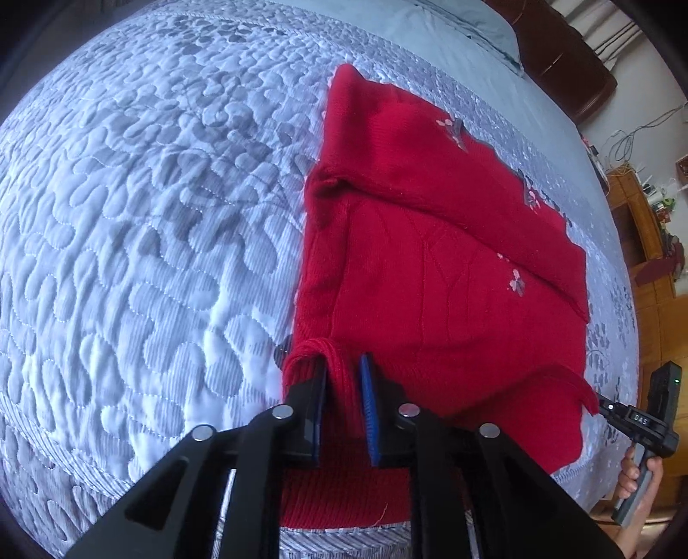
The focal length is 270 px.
grey-white quilted bed position in the image: [150, 214]
camera-to-pixel [389, 145] distance: 19.5 centimetres
pixel [302, 382] z-depth: 9.5 centimetres
pixel of the red knit sweater: [430, 280]
